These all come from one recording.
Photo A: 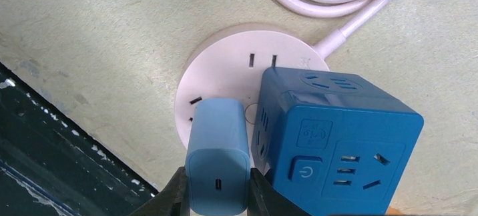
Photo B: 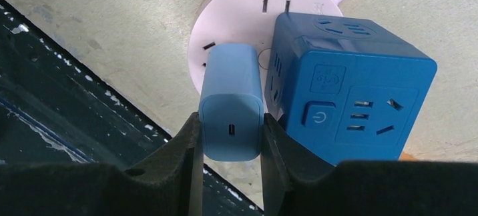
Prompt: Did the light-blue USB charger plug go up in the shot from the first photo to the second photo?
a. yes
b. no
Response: a. yes

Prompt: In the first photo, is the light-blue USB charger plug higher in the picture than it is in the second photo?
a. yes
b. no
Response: b. no

